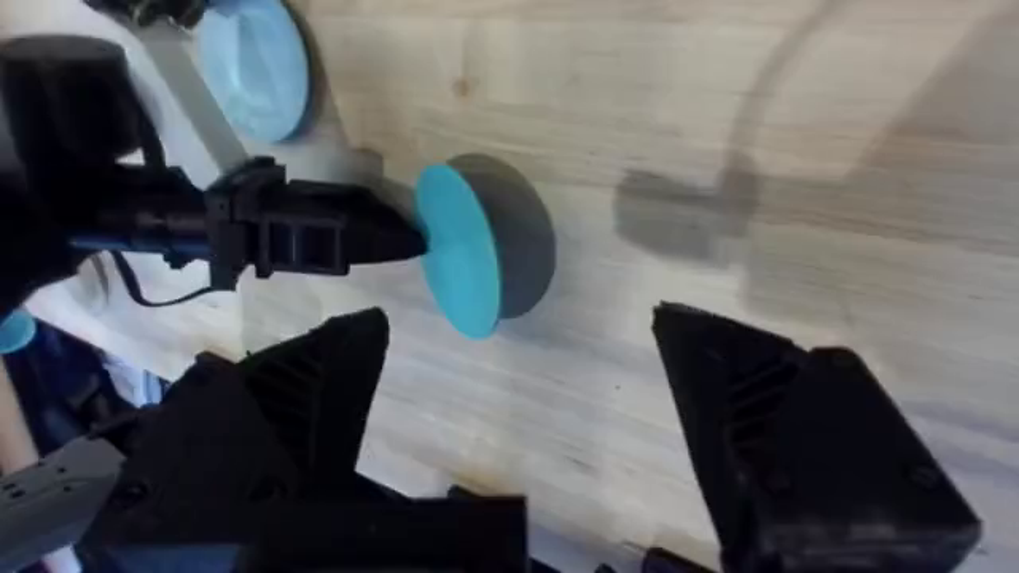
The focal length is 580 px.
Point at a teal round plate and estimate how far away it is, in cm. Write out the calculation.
Location: (462, 257)
Opposite edges: (443, 165), (474, 337)
Apparent size = √((474 - 443)² + (337 - 165)²) = 175 px
True size ≈ 11.0 cm
Distance from the camera = focal length × true size / apparent size = 580 × 11.0 / 175 = 36.5 cm
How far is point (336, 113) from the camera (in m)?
0.421
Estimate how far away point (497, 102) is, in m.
0.353
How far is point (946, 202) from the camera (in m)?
0.257
